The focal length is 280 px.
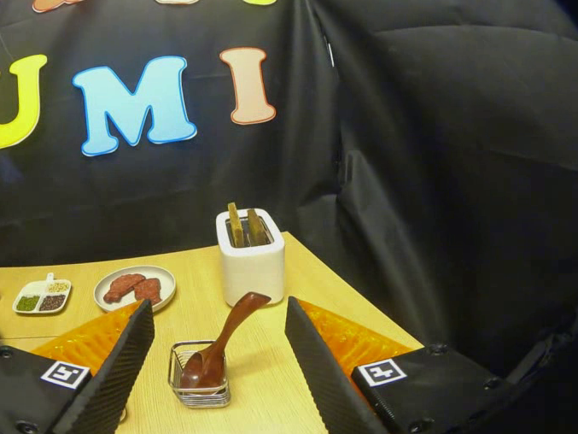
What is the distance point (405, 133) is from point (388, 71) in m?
0.242

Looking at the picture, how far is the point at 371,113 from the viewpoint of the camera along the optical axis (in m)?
0.880

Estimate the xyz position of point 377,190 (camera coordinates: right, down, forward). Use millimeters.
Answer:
(327, -101, 957)

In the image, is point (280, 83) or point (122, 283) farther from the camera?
point (280, 83)

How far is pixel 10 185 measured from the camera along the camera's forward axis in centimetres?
48.9

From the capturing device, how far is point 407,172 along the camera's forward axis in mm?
839

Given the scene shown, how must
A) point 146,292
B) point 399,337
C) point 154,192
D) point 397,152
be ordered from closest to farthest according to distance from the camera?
point 399,337
point 146,292
point 154,192
point 397,152

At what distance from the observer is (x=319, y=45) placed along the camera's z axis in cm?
90.5

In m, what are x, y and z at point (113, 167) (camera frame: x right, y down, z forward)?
(-0.503, -0.158, 0.667)

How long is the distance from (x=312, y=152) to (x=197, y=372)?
2.941 ft

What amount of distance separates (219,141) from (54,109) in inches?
21.66

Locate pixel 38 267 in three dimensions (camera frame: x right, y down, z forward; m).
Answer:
(-0.761, 0.217, 0.581)

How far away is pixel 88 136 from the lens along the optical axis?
59.6 cm

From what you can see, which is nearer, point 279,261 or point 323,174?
point 279,261

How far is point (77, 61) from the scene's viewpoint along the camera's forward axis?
49.9cm

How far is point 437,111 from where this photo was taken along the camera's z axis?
0.671 m

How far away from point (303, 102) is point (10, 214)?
1134 millimetres

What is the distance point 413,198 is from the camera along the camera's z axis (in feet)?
2.769

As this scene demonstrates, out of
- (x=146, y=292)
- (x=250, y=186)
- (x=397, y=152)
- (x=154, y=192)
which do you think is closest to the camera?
(x=146, y=292)

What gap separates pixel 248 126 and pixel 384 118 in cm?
47.7

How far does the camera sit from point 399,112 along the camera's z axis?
0.785 m

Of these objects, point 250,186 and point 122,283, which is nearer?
point 122,283

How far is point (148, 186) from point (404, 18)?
1.044 m
